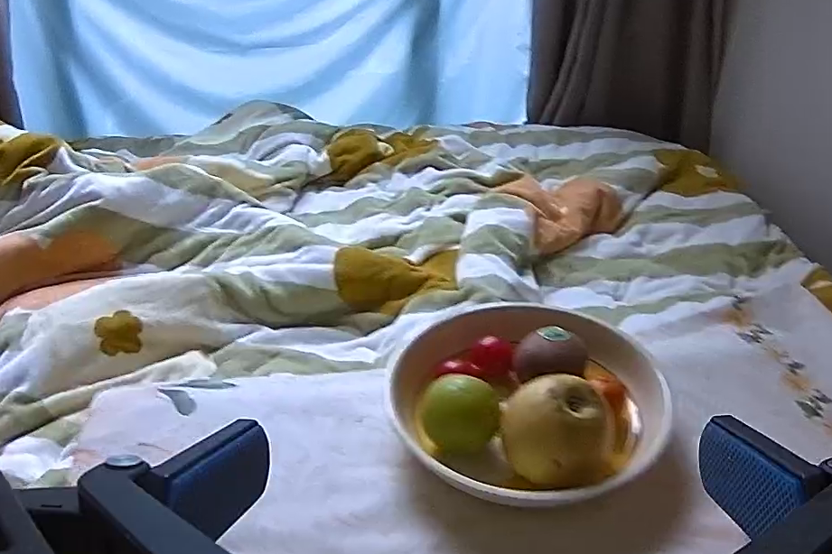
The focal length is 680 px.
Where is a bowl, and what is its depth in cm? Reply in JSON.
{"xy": [484, 475], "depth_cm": 40.2}
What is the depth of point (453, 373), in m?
0.457
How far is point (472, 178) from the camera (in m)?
1.141
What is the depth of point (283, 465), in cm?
40.8
